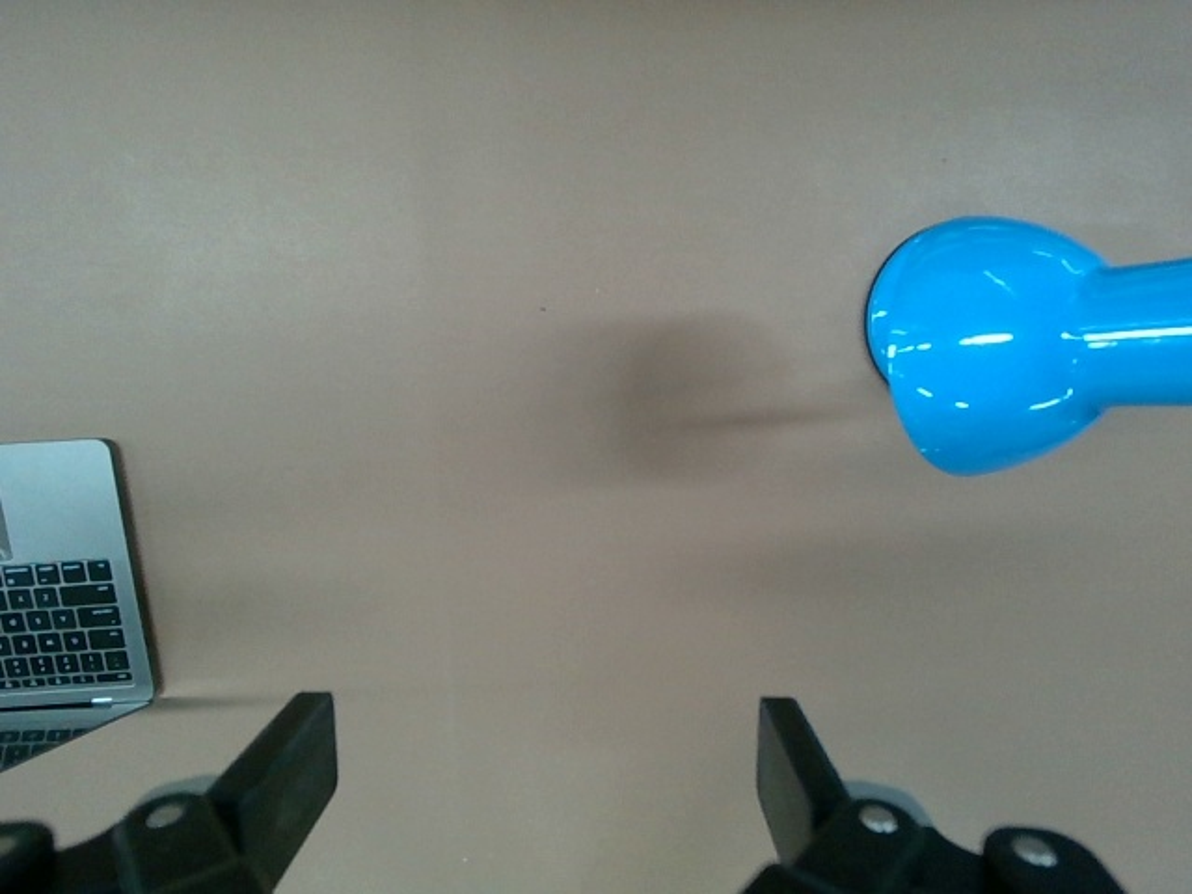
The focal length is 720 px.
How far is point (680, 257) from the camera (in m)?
0.528
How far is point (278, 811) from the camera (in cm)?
12.3
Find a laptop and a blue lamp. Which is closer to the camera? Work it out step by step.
Laptop: at (77, 660), depth ≈ 55.8 cm
Blue lamp: at (1008, 336), depth ≈ 29.3 cm
Depths: 29.3 < 55.8
Closer to the camera: blue lamp
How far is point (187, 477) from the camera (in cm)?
54.3
